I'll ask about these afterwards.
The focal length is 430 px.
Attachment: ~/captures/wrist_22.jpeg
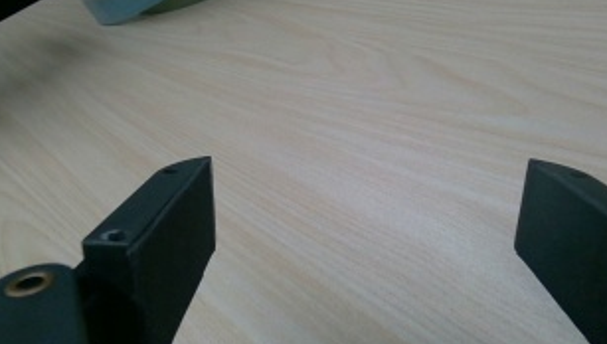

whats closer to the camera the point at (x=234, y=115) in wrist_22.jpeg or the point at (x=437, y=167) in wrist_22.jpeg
the point at (x=437, y=167) in wrist_22.jpeg
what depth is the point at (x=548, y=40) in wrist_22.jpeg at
roughly 192 millimetres
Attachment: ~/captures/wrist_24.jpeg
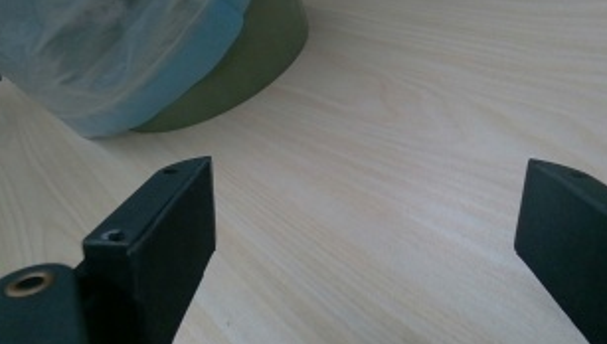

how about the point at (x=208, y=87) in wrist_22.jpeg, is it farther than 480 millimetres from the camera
no
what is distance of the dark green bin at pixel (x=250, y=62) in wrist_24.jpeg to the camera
roughly 265 millimetres
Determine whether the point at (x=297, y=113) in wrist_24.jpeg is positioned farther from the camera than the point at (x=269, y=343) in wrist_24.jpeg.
yes
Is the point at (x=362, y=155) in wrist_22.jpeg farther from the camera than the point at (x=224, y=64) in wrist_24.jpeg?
no
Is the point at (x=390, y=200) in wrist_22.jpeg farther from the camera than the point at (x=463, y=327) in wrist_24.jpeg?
yes
